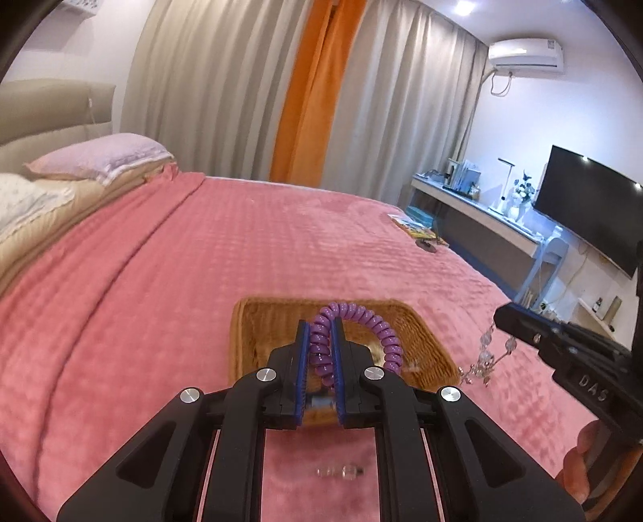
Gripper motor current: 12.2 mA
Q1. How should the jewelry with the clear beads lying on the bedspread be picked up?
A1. Grip it gently and lift it slowly so the strand doesn't snag on the fabric or break.

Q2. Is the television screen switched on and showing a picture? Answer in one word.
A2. No

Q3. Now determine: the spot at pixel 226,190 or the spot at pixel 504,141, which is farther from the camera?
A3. spot at pixel 504,141

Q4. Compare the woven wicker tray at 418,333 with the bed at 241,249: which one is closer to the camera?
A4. woven wicker tray

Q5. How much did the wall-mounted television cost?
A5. Can't tell from the photo.

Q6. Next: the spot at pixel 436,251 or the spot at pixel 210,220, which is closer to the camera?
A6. spot at pixel 210,220

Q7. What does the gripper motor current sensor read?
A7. 12.2 mA

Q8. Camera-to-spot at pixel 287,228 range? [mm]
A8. 758

